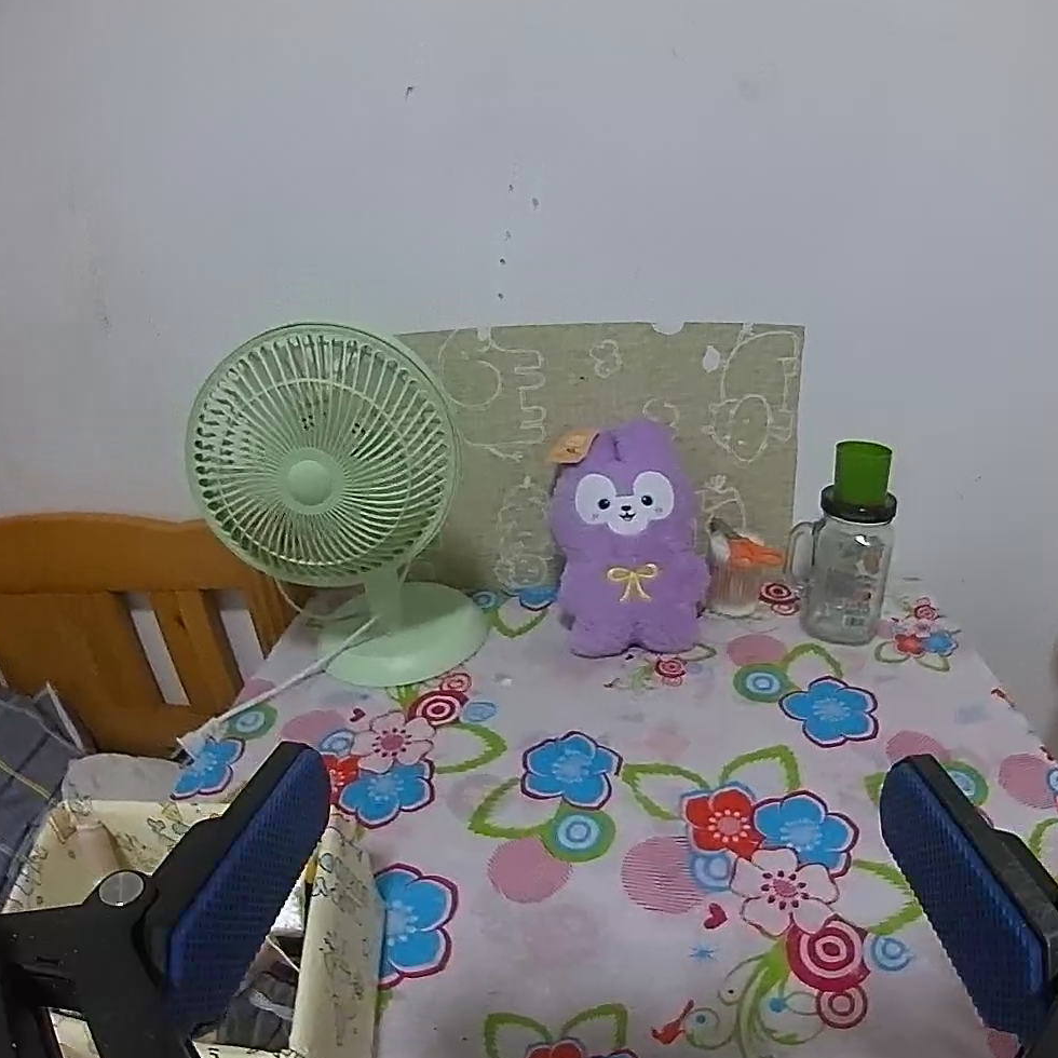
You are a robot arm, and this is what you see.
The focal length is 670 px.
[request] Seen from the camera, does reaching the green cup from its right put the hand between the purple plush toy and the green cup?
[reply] no
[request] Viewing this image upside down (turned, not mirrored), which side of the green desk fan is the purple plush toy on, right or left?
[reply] left
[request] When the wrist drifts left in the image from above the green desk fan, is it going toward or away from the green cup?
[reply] away from
